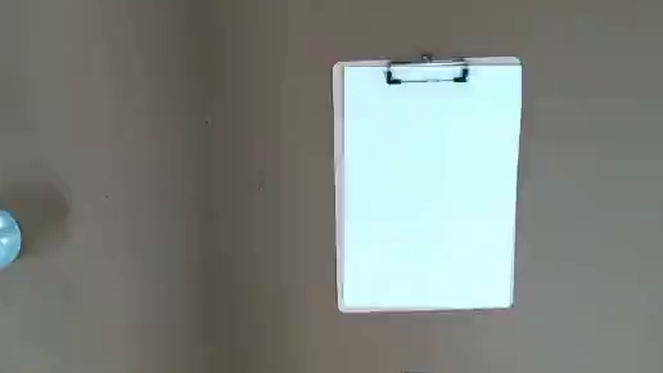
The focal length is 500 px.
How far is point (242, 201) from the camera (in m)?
0.615
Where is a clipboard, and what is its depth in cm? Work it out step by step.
Pixel: (429, 188)
Opposite edges: (427, 61), (432, 310)
Size in the image = √((432 - 427)² + (310 - 61)²) = 249 px
Actual size ≈ 30.8 cm
Distance from the camera = focal length · actual size / size in the image = 500 · 30.8 / 249 = 61.8 cm
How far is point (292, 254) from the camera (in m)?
0.623
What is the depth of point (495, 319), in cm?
63.1
